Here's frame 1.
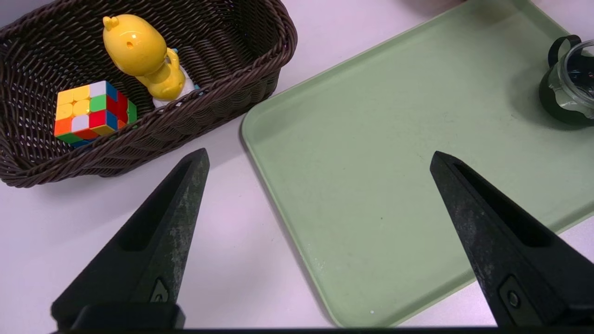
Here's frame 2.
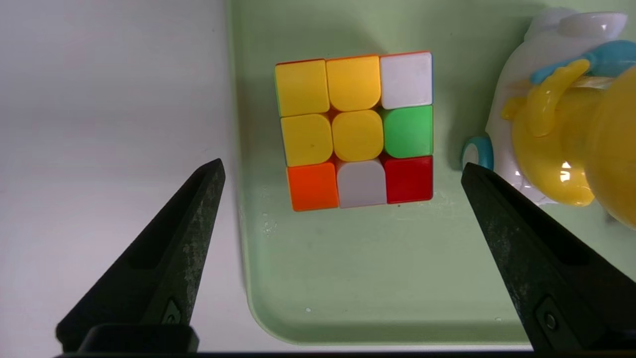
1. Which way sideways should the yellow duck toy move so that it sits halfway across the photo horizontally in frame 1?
right
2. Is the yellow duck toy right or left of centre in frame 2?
right
